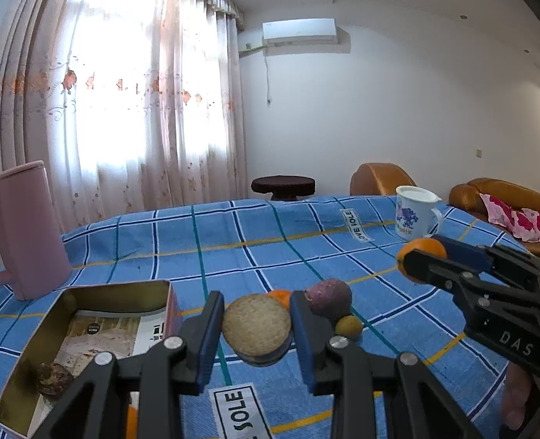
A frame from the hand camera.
1. Which is farther away in this picture, the round tan fruit at pixel x=256, y=329 or the small yellow-green fruit at pixel x=349, y=326?
the small yellow-green fruit
2. Given the spot at pixel x=430, y=206 and the open pink tin box at pixel x=80, y=302, return the one closer to the camera.
the open pink tin box at pixel x=80, y=302
3. Tell me if the purple fruit at pixel x=329, y=298 is beyond 9cm from the camera.
yes
4. Give the depth of the spot at pixel x=107, y=141 relative to the camera.
approximately 97.1cm
5. Tell me if the spot at pixel x=169, y=183 is farther away than the spot at pixel x=312, y=184.
no
6. What's the camera's distance to the spot at pixel x=171, y=157?
approximately 145.1cm
